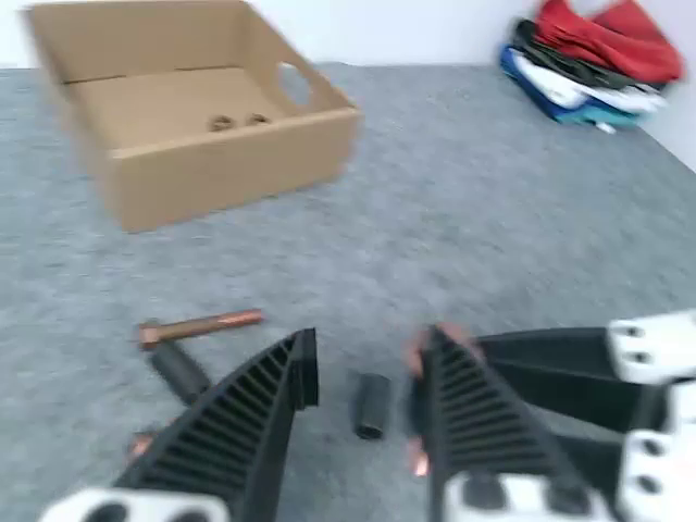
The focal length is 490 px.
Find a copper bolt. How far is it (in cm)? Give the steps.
Location: (153, 332)
Edge pixels: (139, 337), (255, 309)
Size in the image = √((255 - 139)² + (337 - 309)²) = 119 px
Physical size ≈ 7.0 cm
Depth = focal length × physical size / size in the image = 490 × 7.0 / 119 = 28.8 cm
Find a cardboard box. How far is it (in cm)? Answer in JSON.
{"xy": [144, 75], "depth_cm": 45.2}
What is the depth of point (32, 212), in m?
0.327
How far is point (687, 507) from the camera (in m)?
0.111
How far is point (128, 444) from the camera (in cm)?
25.0
